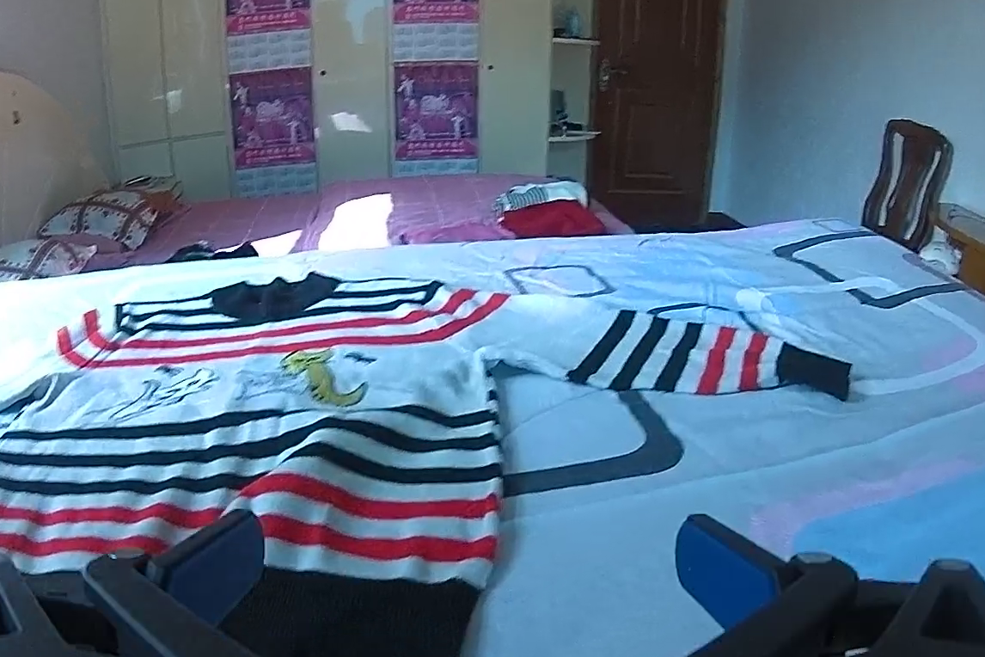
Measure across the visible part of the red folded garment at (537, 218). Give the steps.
Actual span ≈ 27.3 cm
Edges: (501, 220), (597, 216)
Span in the image = √((597 − 501)² + (220 − 216)²) = 96 px
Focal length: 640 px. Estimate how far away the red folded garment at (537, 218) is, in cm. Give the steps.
Depth = focal length × actual span / span in the image = 640 × 27.3 / 96 = 182.0 cm
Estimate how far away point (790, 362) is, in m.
0.553
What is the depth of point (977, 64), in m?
1.693
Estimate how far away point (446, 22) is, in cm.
263.8
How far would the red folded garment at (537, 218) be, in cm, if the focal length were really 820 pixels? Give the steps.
Depth = focal length × actual span / span in the image = 820 × 27.3 / 96 = 233.2 cm
